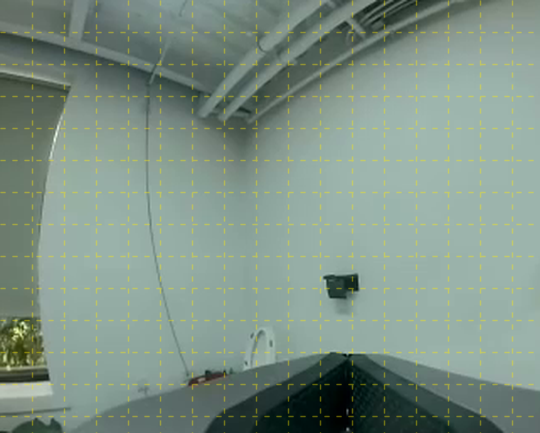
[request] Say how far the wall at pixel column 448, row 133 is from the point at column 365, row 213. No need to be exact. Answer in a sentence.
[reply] It's about 651mm.
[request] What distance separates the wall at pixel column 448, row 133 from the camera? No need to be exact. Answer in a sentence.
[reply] It's roughly 1048mm from the lens.
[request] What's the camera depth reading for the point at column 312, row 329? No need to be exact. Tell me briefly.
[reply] Close to 1691mm.
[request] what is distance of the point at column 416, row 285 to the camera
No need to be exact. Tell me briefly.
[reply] 1123mm, roughly.
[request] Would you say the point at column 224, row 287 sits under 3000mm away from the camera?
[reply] yes
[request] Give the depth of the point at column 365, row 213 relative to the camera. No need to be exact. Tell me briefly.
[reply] Somewhere near 1424mm.
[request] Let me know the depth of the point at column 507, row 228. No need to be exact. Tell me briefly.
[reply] Approximately 788mm.
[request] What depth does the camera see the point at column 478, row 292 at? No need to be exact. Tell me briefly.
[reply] Roughly 864mm.
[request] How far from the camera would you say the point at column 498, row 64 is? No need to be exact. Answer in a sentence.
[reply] I'd estimate 828mm.
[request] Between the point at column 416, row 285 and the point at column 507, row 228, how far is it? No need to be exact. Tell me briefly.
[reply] Around 540mm, point to point.
